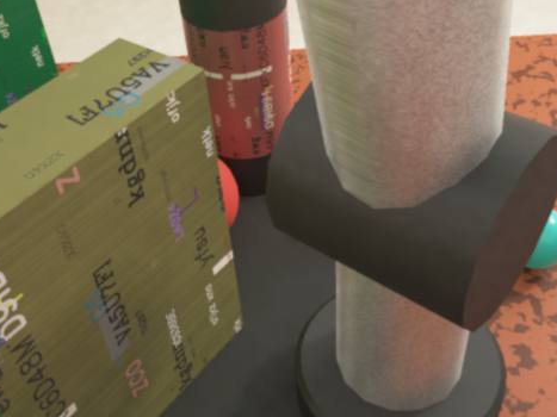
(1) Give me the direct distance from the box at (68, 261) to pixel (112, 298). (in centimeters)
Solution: 4.4
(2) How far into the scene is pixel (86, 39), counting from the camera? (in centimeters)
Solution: 266.2
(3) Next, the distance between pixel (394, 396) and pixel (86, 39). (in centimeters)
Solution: 251.8
